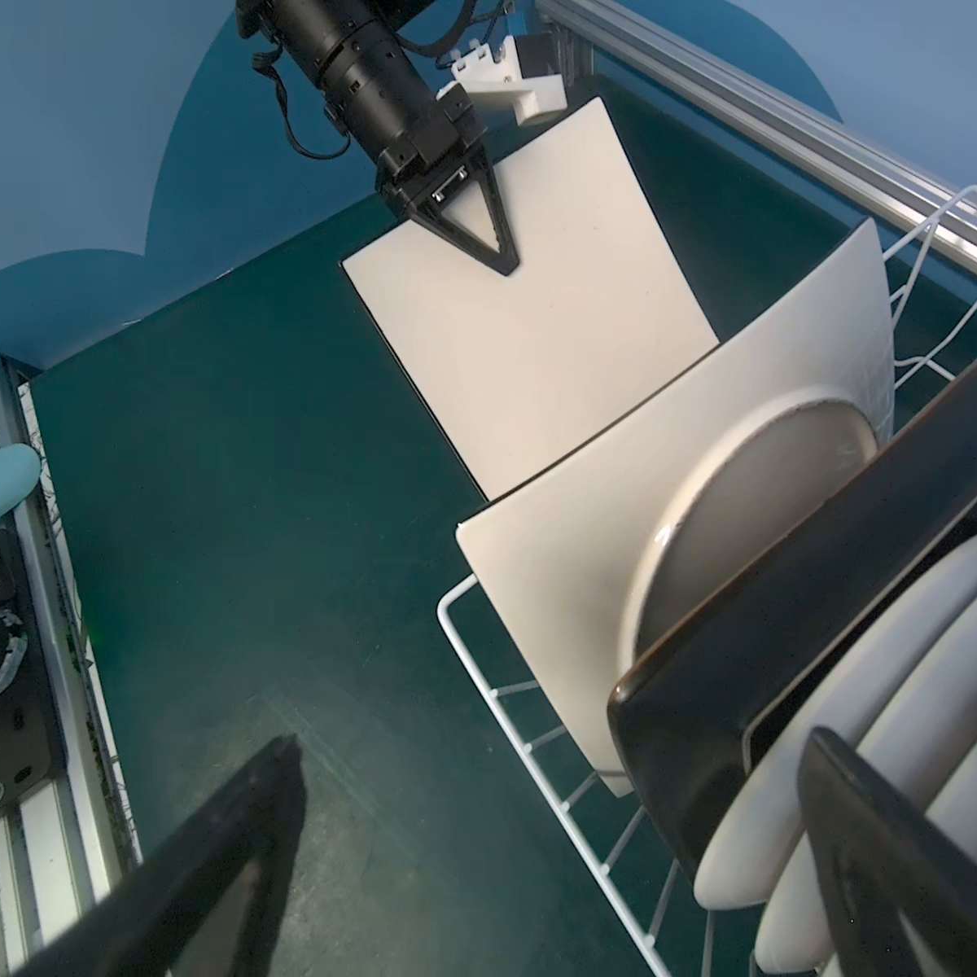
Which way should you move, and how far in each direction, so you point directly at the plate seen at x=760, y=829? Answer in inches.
Right: 3 inches; down: 4 inches
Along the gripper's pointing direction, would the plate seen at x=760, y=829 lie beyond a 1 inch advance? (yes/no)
Yes
